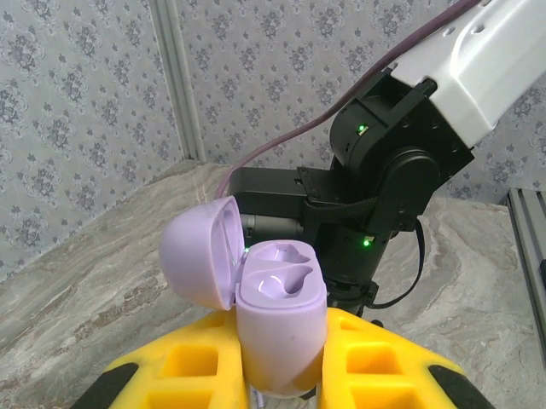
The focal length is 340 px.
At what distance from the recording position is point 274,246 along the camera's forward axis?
0.094m

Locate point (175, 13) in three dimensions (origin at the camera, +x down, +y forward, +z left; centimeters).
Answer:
(-42.0, 72.6, 22.3)

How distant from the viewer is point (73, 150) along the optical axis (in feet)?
1.983

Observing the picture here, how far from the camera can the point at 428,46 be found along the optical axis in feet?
0.673

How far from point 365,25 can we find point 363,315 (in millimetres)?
499

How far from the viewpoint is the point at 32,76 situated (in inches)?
20.64

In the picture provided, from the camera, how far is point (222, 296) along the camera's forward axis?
0.227ft

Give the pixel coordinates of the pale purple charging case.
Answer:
(276, 298)

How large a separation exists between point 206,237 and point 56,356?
17.38 inches

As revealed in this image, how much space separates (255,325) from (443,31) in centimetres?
21.5

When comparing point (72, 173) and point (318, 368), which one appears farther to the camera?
point (72, 173)

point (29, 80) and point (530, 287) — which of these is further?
point (29, 80)

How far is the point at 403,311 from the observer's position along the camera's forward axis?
0.413 metres

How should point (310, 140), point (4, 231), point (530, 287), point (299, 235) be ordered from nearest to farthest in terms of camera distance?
point (299, 235), point (530, 287), point (4, 231), point (310, 140)

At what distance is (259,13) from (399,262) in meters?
0.541

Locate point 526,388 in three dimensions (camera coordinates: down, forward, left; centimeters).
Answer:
(18.2, 32.7, -24.6)

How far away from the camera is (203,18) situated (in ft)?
2.332

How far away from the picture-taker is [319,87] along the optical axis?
0.690 metres
